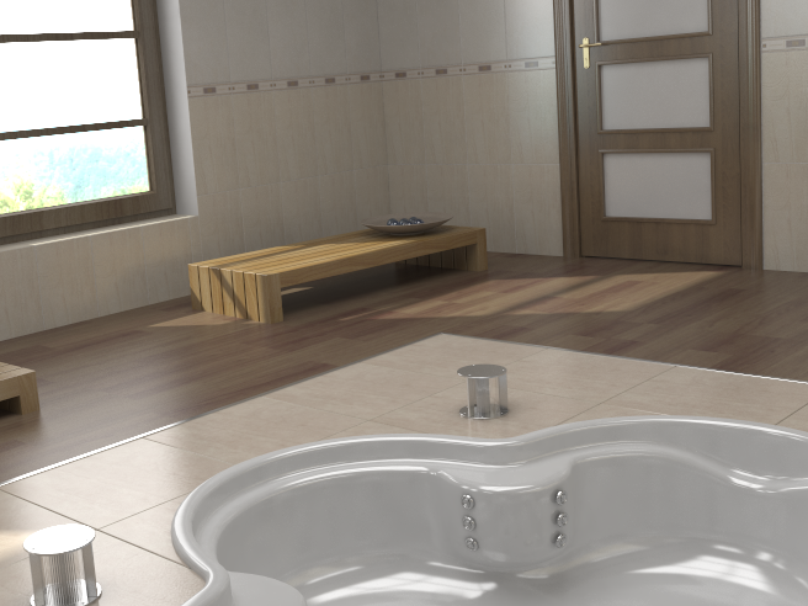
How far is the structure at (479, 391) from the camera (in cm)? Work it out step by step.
Edge pixels: (483, 364), (483, 419)
Physical size ≈ 16.8 cm
Size in pixels = 419 - 364 = 55 px
Focal length ≈ 1090 px
Depth = focal length × physical size / size in pixels = 1090 × 16.8 / 55 = 332.9 cm
